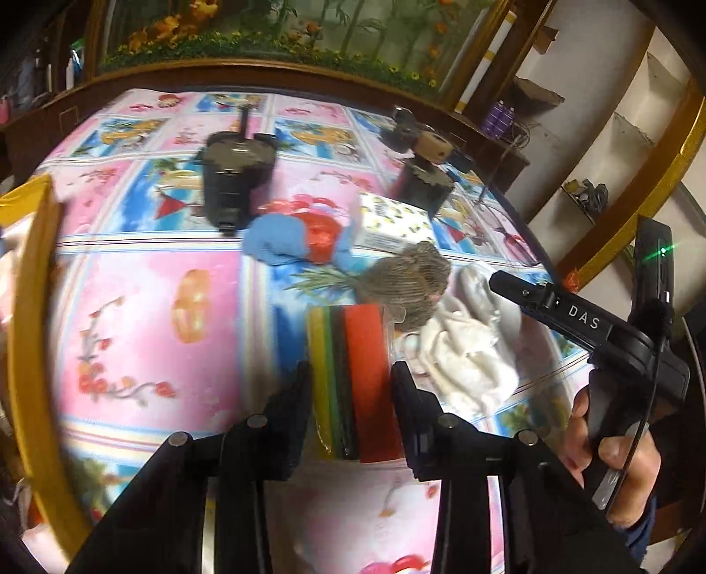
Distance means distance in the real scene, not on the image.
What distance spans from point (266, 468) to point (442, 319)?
161 millimetres

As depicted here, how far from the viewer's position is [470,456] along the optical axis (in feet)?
0.198

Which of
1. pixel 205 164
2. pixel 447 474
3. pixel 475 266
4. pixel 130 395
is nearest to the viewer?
pixel 447 474

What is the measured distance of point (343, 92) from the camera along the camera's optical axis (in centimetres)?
95.7

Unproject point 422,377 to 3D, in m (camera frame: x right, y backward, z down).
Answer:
(0.048, -0.177, 0.055)

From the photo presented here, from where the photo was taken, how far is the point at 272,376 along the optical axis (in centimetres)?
14.5

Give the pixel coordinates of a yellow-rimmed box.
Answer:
(31, 309)

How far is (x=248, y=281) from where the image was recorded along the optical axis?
0.176 meters

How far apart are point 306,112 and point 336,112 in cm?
7.0

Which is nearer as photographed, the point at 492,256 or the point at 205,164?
the point at 205,164

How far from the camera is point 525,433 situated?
0.064 meters

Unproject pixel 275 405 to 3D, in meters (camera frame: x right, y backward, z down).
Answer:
(-0.027, -0.089, 0.038)

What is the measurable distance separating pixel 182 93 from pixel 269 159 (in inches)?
18.17

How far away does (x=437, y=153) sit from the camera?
224 mm

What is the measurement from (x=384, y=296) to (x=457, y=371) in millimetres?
71

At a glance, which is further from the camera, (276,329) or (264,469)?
(276,329)

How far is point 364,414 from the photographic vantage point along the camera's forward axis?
0.364 feet

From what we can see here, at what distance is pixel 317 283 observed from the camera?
19.4cm

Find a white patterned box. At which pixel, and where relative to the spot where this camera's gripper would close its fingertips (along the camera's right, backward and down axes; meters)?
[393,225], offset (0.034, -0.089, -0.095)
